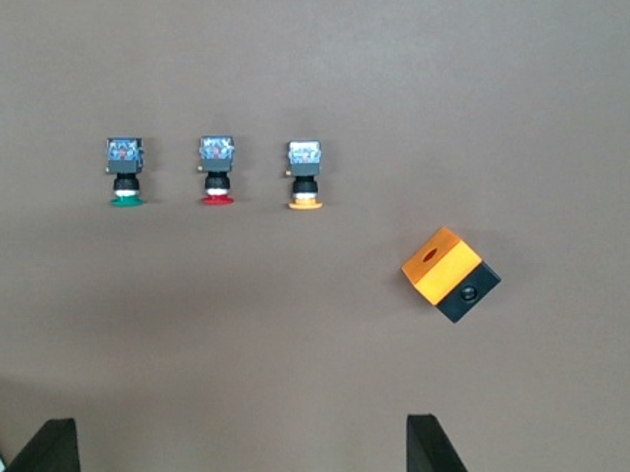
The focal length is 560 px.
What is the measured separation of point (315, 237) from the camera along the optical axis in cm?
67.7

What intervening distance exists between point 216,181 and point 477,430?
1.526ft

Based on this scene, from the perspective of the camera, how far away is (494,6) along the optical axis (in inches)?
24.65

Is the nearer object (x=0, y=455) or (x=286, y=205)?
(x=286, y=205)

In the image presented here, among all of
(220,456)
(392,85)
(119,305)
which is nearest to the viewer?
(392,85)

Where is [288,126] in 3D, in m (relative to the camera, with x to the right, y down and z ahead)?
(-0.032, -0.127, 0.646)

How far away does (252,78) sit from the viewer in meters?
0.63

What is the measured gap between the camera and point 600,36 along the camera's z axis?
63.8cm

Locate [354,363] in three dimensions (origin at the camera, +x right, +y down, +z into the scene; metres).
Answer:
(0.049, 0.160, 0.714)

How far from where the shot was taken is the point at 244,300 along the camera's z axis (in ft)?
2.26

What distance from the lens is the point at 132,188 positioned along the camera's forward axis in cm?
62.7

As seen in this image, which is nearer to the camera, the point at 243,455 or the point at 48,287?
the point at 48,287

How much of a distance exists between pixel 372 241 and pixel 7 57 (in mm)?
476

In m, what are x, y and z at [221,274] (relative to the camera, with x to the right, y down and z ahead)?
(-0.115, 0.048, 0.681)

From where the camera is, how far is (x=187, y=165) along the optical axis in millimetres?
650

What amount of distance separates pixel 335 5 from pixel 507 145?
255mm

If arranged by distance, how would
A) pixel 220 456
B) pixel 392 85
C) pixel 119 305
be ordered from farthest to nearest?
pixel 220 456, pixel 119 305, pixel 392 85

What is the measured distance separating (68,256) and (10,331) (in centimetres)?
12.8

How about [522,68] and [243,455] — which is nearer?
[522,68]

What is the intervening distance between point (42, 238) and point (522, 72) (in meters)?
0.60

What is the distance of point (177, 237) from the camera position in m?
0.67

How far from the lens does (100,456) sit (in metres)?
0.73

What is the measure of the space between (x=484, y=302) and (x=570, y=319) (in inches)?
4.32
